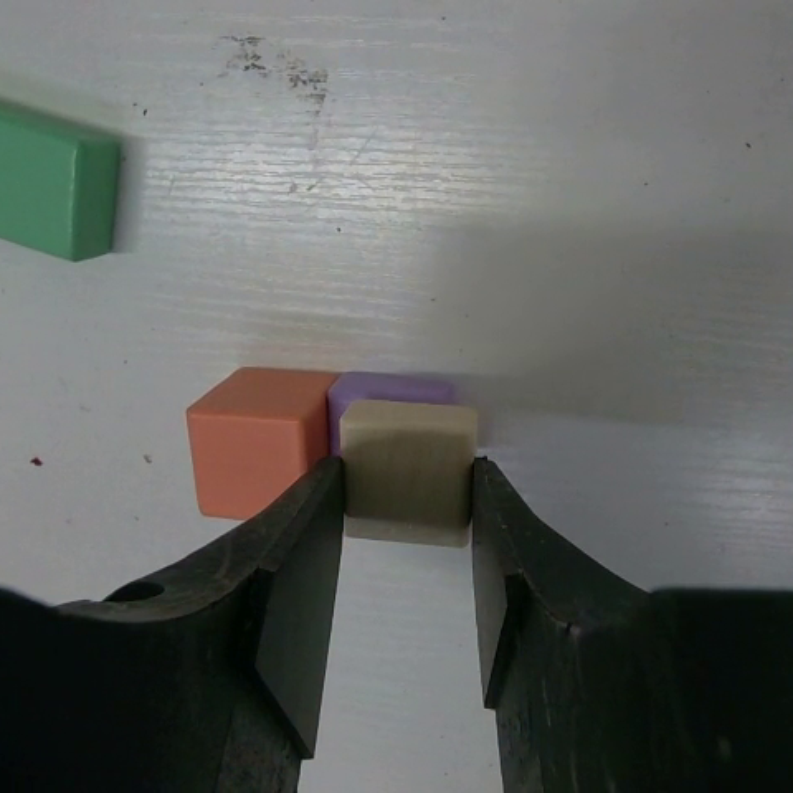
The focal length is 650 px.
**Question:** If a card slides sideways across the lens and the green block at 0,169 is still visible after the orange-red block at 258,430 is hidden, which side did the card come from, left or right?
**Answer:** right

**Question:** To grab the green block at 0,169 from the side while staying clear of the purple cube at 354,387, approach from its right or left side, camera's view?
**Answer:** left

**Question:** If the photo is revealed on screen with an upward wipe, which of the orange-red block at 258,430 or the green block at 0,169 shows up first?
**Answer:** the orange-red block

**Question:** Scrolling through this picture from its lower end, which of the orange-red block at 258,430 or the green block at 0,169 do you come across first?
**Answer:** the orange-red block

